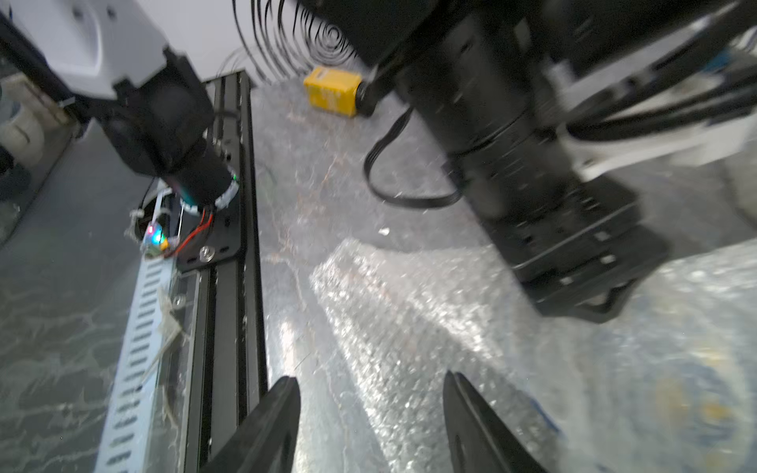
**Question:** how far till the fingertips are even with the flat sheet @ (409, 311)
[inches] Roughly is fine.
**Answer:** ~5 in

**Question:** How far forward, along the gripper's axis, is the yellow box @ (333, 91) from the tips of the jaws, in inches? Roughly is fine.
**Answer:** ~14 in

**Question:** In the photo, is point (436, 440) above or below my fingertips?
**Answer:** Below

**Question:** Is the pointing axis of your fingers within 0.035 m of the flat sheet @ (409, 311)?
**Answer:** No

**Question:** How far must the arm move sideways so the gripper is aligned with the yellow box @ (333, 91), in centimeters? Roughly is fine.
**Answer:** Left 6 cm

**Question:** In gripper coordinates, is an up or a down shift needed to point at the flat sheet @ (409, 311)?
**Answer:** Down

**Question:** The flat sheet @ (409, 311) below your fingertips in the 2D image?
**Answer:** No

